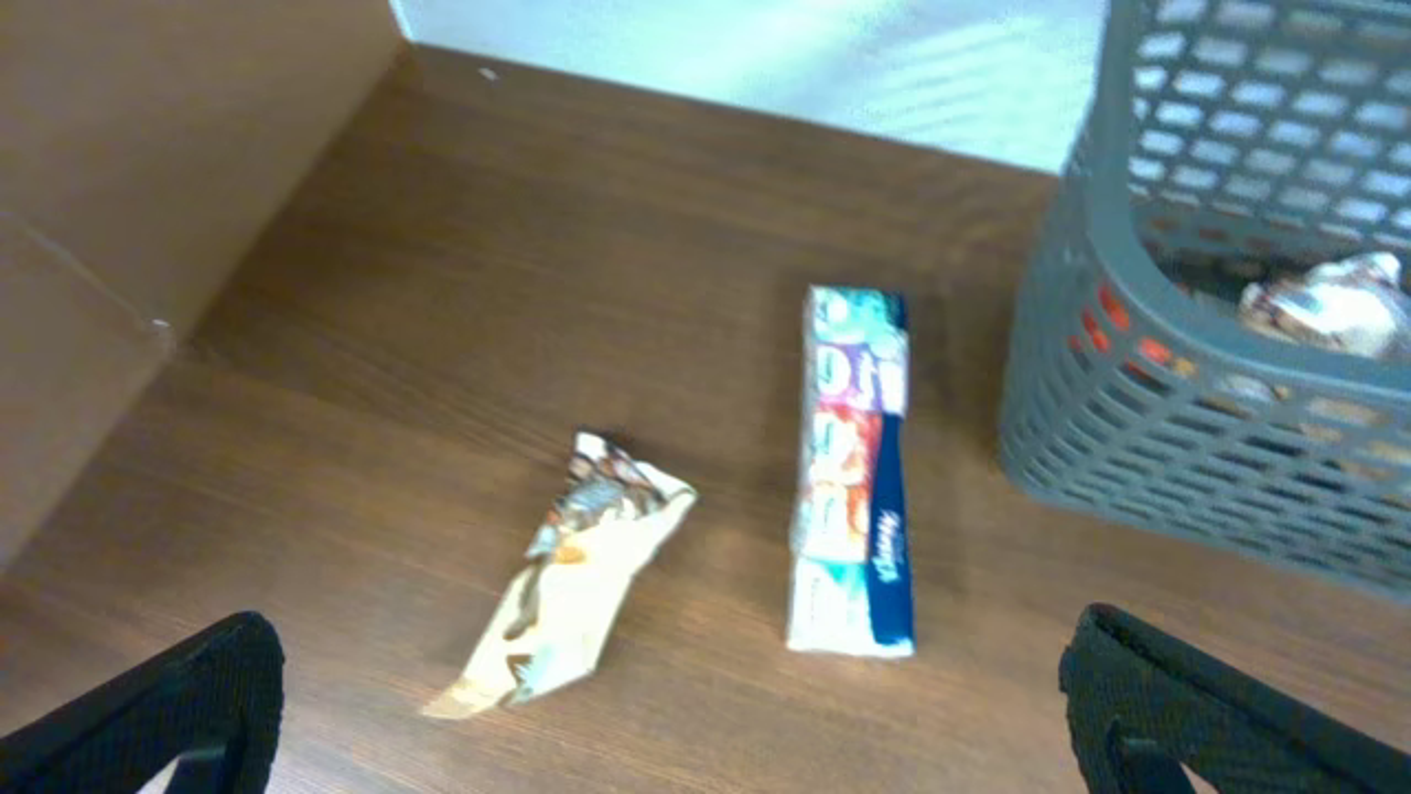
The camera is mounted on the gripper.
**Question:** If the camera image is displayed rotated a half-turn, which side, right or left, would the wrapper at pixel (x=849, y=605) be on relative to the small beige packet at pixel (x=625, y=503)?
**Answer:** left

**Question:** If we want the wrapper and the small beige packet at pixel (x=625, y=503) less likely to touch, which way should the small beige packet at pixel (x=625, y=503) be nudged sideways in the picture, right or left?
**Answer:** left

